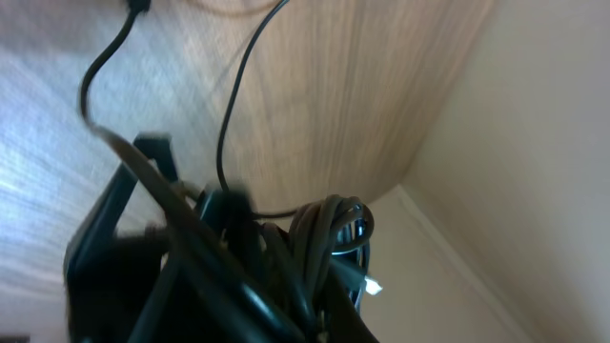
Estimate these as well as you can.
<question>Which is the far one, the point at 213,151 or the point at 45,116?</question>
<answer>point at 213,151</answer>
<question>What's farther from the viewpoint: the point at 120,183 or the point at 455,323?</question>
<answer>point at 455,323</answer>
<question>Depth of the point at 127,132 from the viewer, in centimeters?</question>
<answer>24.1</answer>
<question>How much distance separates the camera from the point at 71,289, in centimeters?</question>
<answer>14.4</answer>
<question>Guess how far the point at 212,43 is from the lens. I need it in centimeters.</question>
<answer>22.3</answer>
